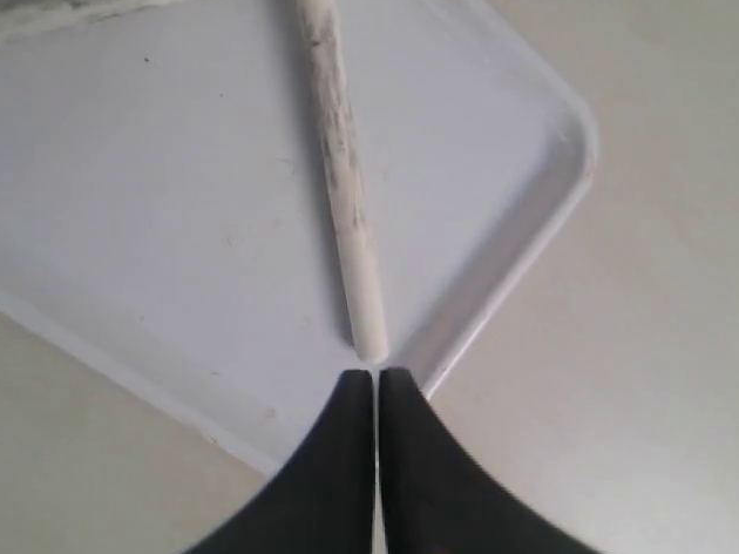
Guess how far point (121, 167) is from the lens.
It's 0.214 m away.
Let me know the depth of point (547, 144).
Roughly 0.246 m.
For this image, determine the depth of point (13, 258).
The depth is 0.212 m.
camera to point (568, 141) distance pls
It's about 0.250 m away.
Depth estimate for point (343, 259), please.
Approximately 0.236 m.
Compute the depth of point (235, 317) in camera coordinates.
0.233 m, roughly.
Estimate the camera's range to point (117, 477).
0.234 m.
